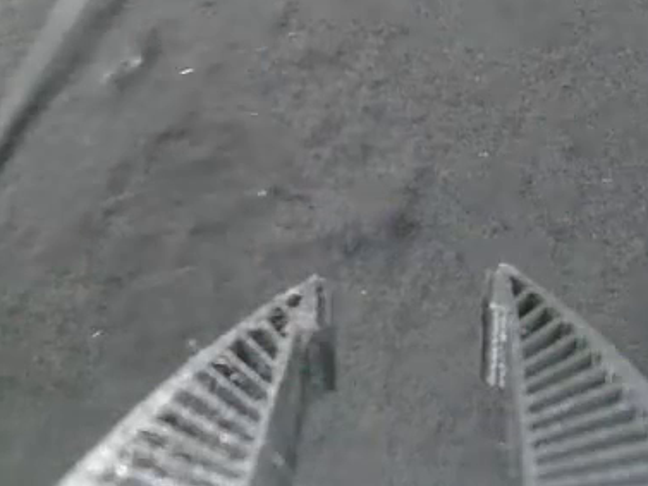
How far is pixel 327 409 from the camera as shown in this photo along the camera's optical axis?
18.0 centimetres

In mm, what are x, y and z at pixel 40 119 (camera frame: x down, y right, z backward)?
(-34, -76, -219)

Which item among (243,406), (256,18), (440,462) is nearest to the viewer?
(243,406)

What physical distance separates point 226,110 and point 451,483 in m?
0.112

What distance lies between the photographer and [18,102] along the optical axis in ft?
0.726

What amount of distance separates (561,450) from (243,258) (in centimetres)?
11.6

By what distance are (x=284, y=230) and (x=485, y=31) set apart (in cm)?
8.1

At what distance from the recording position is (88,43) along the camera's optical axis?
22.7 cm

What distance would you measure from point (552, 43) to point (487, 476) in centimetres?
11.8

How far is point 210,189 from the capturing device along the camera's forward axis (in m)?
0.205

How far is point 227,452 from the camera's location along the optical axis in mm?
97

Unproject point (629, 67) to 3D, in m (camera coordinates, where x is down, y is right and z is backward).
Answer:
(-0.048, 0.084, -0.206)

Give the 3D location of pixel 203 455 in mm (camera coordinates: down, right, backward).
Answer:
(25, -14, -96)

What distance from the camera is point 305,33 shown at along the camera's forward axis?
221mm

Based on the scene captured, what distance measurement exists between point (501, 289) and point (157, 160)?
4.48 inches

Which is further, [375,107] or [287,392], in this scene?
[375,107]

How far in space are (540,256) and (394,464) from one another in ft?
0.198

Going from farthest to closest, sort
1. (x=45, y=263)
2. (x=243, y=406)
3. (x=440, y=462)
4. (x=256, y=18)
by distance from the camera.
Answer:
(x=256, y=18), (x=45, y=263), (x=440, y=462), (x=243, y=406)

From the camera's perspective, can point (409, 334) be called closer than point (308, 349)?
No

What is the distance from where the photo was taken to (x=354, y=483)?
174 millimetres

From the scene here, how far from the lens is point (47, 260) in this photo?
202mm

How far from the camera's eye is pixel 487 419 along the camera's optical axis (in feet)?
0.574

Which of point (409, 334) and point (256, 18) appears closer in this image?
point (409, 334)
